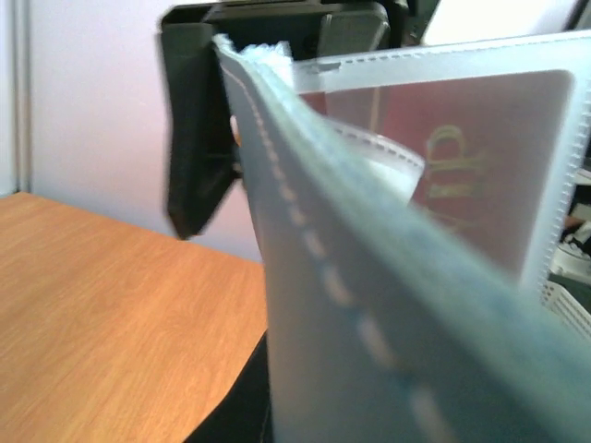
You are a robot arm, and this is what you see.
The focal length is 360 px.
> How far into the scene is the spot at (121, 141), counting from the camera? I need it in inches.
30.5 in
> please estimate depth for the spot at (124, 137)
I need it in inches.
30.3 in
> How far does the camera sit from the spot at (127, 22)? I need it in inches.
27.3 in
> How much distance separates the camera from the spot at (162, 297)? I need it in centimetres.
61.3 cm
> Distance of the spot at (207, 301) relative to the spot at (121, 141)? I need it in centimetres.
40.4 cm
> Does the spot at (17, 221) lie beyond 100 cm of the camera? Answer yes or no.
no
